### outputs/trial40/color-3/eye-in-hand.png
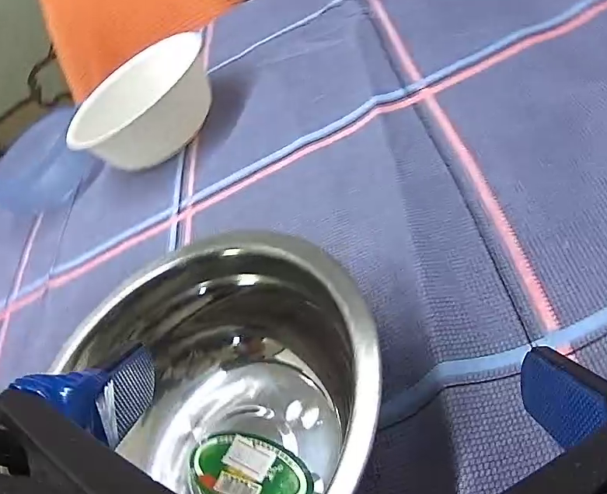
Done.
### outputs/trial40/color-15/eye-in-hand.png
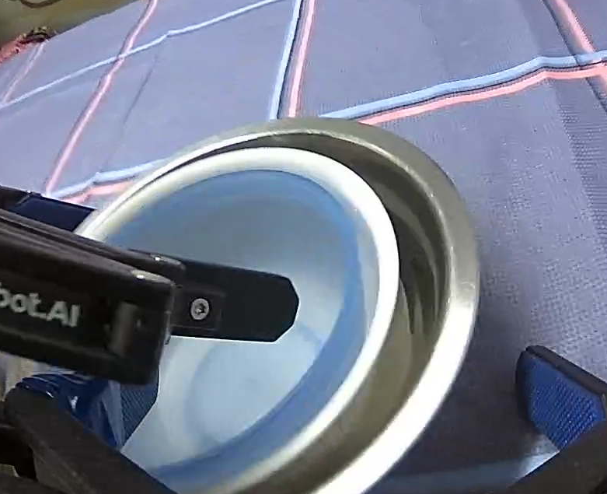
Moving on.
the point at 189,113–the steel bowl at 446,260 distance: 9.1 in
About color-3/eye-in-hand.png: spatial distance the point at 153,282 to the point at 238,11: 16.0 in
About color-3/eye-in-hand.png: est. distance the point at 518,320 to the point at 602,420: 3.8 in
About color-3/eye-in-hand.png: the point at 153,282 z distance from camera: 7.4 in
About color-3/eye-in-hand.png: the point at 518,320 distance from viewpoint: 7.3 in
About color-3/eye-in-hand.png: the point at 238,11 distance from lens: 20.4 in
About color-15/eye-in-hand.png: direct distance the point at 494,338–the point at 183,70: 10.8 in
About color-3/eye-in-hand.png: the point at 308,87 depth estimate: 14.0 in
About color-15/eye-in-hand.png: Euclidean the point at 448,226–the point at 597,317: 2.6 in
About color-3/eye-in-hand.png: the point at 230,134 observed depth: 14.4 in
